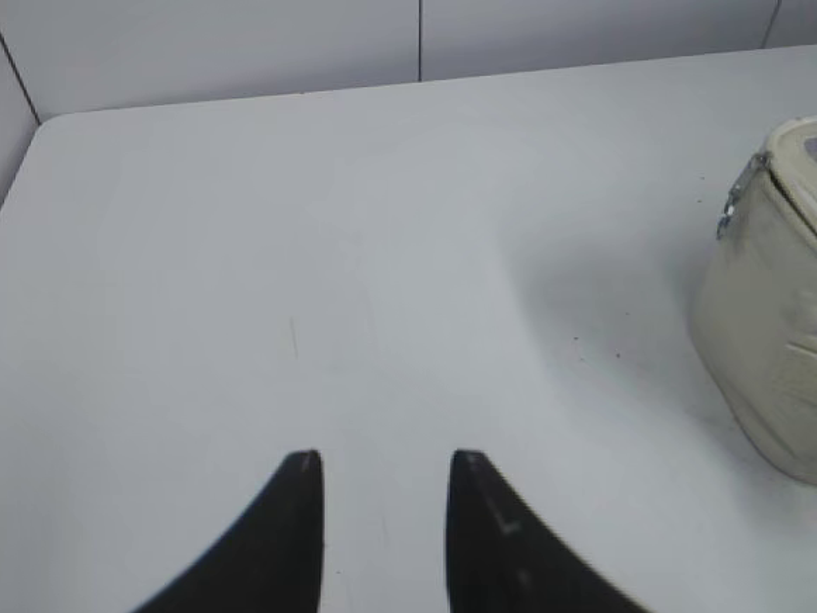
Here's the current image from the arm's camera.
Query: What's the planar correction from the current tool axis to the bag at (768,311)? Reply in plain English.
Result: Go 20.0cm right and 5.0cm down.
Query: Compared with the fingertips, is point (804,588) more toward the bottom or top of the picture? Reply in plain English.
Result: Point (804,588) is nearer the bottom of the picture than the fingertips.
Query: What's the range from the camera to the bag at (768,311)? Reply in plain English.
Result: 35.6cm or so.
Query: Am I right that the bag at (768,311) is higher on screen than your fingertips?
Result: Yes.
